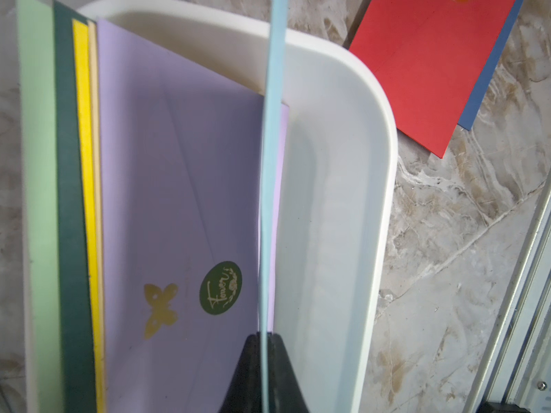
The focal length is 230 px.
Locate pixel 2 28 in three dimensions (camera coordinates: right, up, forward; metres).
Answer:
(-0.155, 0.095, 0.128)

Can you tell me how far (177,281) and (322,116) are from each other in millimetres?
121

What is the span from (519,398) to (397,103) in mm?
344

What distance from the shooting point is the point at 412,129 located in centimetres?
19.4

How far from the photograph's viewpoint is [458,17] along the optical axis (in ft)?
0.644

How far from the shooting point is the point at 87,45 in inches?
3.06

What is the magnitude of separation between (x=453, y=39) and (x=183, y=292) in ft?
0.869

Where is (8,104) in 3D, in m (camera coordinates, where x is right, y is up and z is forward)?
(-0.158, 0.057, 0.131)

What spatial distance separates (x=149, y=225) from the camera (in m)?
0.097

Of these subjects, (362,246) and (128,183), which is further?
(362,246)

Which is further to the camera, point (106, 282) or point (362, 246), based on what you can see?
point (362, 246)

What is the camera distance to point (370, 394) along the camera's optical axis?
22.1cm

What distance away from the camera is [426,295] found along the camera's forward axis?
0.224m

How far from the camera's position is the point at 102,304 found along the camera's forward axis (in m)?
0.089

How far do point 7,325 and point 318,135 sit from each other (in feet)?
0.771

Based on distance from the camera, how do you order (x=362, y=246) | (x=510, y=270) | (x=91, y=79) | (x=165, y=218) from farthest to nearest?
(x=510, y=270)
(x=362, y=246)
(x=165, y=218)
(x=91, y=79)

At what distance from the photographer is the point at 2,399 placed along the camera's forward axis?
14.3cm

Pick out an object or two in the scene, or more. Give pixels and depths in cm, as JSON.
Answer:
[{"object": "lilac envelope", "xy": [182, 179], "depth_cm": 10.3}, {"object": "white storage box", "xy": [351, 179], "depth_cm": 14.4}]
